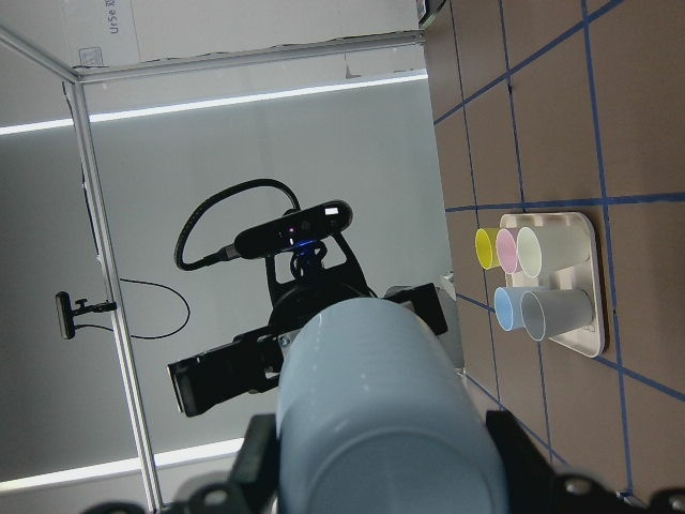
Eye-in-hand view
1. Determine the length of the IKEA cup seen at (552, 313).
0.101 m.
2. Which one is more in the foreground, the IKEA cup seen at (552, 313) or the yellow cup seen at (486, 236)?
The IKEA cup.
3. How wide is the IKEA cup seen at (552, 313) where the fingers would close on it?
0.063 m.
